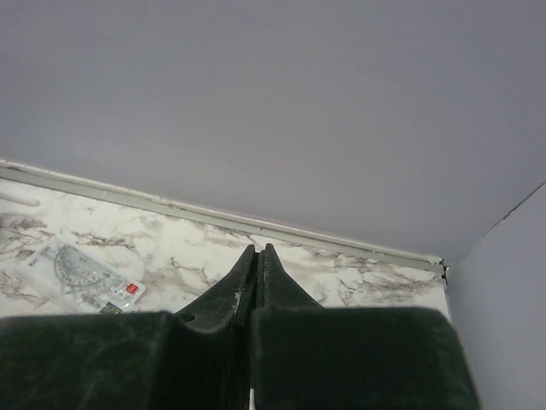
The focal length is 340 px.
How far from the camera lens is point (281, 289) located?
3.63 inches

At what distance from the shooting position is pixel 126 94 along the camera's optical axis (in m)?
0.453

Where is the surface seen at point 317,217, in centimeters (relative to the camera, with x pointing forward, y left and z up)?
(59.1, -7.4, -1.7)

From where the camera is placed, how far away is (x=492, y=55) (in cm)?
35.0

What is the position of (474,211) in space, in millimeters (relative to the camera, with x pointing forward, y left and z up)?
(526, -316, -6)

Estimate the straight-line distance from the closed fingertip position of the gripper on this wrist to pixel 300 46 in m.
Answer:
0.300

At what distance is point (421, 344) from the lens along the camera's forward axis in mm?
31

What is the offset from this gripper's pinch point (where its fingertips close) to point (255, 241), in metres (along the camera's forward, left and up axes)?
(0.431, 0.029, -0.039)

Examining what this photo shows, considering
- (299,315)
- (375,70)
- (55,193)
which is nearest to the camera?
(299,315)

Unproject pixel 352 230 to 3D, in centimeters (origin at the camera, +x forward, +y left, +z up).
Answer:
(60.4, -13.9, -4.1)

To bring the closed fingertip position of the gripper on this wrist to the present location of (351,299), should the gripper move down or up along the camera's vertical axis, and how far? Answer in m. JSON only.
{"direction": "down", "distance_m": 0.128}

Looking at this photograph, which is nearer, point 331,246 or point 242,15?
point 242,15

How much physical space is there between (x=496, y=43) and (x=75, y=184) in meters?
0.649

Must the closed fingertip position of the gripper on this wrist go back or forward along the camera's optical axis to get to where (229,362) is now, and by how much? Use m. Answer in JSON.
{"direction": "back", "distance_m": 0.095}

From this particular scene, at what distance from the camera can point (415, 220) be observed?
56.3 centimetres

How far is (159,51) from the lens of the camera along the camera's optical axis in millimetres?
400

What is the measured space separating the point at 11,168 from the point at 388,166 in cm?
64.7

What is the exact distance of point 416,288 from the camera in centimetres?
57.1

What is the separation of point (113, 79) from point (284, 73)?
229 mm

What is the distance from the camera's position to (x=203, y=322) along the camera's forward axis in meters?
0.039

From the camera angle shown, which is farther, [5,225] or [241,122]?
[5,225]

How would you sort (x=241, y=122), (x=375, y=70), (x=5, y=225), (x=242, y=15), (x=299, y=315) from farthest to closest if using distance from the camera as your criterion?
(x=5, y=225), (x=241, y=122), (x=375, y=70), (x=242, y=15), (x=299, y=315)

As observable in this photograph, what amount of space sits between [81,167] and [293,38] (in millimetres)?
436

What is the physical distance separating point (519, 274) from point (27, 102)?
2.507 feet

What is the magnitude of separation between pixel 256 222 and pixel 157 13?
1.155 ft

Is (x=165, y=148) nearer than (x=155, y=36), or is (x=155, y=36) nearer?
(x=155, y=36)

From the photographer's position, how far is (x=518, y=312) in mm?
465
